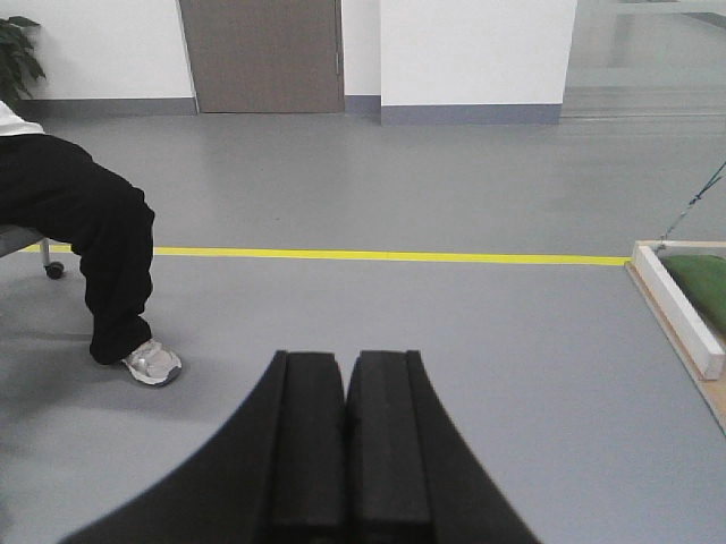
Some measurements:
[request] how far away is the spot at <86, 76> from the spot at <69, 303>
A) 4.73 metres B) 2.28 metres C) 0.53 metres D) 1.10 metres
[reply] B
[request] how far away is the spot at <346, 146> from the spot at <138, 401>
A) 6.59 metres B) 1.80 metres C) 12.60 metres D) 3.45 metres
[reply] B
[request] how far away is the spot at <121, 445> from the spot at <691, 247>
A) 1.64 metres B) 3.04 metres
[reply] A
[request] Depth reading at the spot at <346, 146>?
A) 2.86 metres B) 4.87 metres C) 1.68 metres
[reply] A
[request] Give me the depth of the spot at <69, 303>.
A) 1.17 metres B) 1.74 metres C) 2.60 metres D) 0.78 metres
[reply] B
